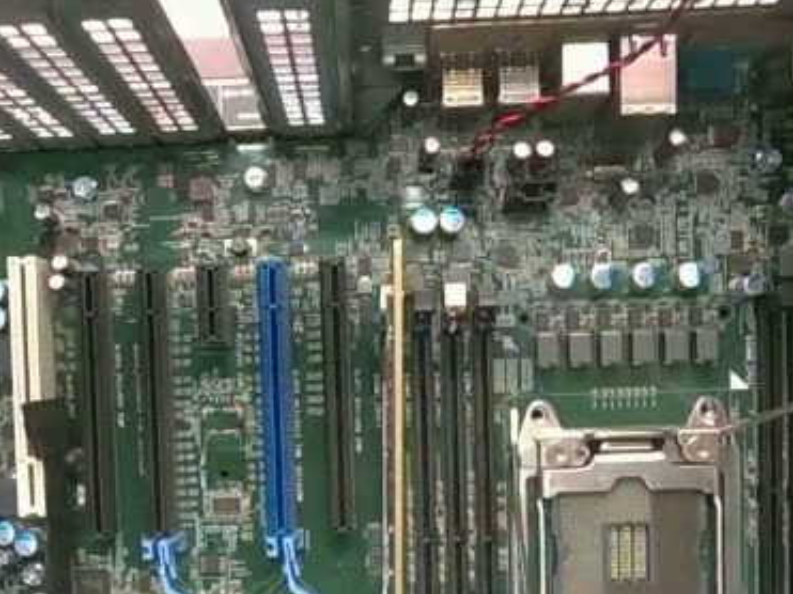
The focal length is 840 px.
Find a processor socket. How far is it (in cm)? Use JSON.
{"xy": [629, 511], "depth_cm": 28.1}
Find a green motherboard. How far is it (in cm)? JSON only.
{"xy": [625, 276], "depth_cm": 28.1}
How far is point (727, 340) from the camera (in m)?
0.281
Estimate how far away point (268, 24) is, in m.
0.196
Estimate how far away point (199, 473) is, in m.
0.289
